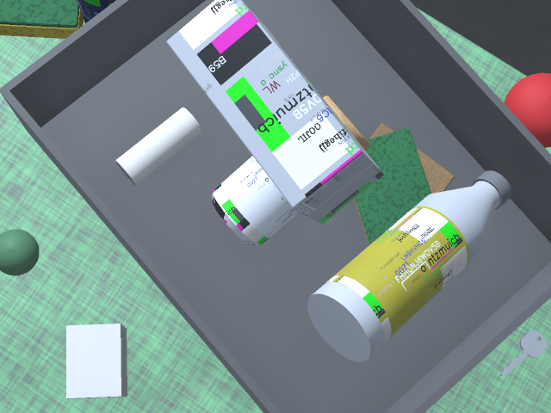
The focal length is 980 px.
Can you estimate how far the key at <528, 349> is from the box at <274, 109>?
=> 343 millimetres
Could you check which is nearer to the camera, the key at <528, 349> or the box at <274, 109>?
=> the box
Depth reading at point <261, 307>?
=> 858 millimetres
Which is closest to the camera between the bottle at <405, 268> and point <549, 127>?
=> the bottle at <405, 268>
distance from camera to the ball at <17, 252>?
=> 818 millimetres
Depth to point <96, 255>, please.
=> 861 millimetres
